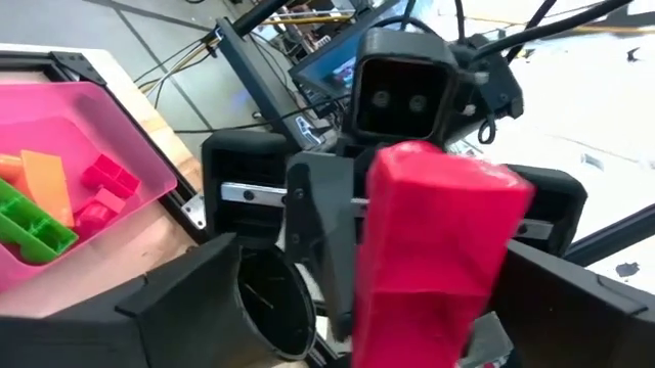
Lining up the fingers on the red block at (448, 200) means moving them 0.6 inches to the right and 1.1 inches up.
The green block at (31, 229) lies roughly 14.7 inches from the fingertips.
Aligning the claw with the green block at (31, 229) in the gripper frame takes 12.1 inches to the left and 3.7 inches down.
